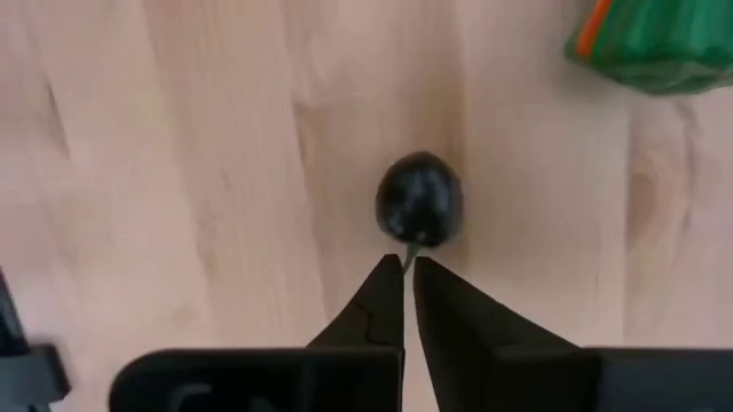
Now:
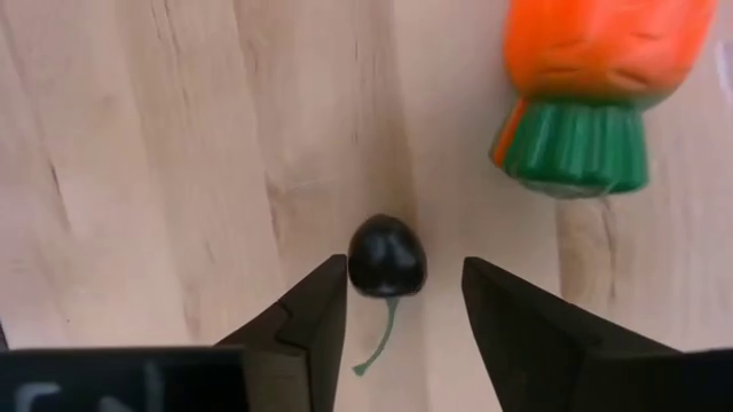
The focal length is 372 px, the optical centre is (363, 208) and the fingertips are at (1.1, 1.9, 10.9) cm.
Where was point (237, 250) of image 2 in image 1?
[258, 179]
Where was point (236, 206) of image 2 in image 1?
[257, 128]
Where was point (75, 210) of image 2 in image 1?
[75, 136]
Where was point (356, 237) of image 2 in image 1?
[390, 174]
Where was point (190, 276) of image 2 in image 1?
[206, 215]
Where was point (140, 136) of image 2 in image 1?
[147, 46]
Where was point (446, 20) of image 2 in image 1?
out of view
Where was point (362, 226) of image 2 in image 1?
[397, 163]
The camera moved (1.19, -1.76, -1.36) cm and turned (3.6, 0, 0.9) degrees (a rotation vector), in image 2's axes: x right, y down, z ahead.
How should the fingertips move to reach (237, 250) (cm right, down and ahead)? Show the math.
In image 1: (258, 179)
Lens distortion: small
Without the rotation = (258, 179) rotated by (-3.6, 0, -0.9) degrees = (258, 204)
Parallax in y = 204 − 250 = -46 px
Pixels from centre = 204 − 208 = -4 px
Depth = (focal length × move down − pixels from centre × move ahead) / parallax = (372 × (-1.76) − (-4) × (-1.36)) / (-46) = (-654.72 − 5.44) / (-46) = -660.16 / (-46) = 14.4 cm
Right of the camera = (x − centre x) × depth / focal length = (237 − 363) × 14.4 / 372 = -4.9 cm
Down from the camera = (y − centre y) × depth / focal length = (250 − 208) × 14.4 / 372 = 1.6 cm
Offset = (right, down, depth) − fingertips = (-4.9, 1.6, 14.4) − (1.1, 1.9, 10.9) = (-6.0, -0.3, 3.5) cm
Between the fingers? no
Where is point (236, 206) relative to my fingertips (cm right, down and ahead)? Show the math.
In image 1: (257, 128)
Lens distortion: small
Without the rotation = (257, 128) rotated by (-3.6, 0, -0.9) degrees = (257, 154)
Parallax in y = 154 − 206 = -52 px
Pixels from centre = 154 − 208 = -54 px
Depth = (focal length × move down − pixels from centre × move ahead) / parallax = (372 × (-1.76) − (-54) × (-1.36)) / (-52) = (-654.72 − 73.44) / (-52) = -728.16 / (-52) = 14.0 cm
Right of the camera = (x − centre x) × depth / focal length = (236 − 363) × 14.0 / 372 = -4.8 cm
Down from the camera = (y − centre y) × depth / focal length = (206 − 208) × 14.0 / 372 = -0.1 cm
Offset = (right, down, depth) − fingertips = (-4.8, -0.1, 14.0) − (1.1, 1.9, 10.9) = (-5.9, -2.0, 3.1) cm
Between the fingers? no
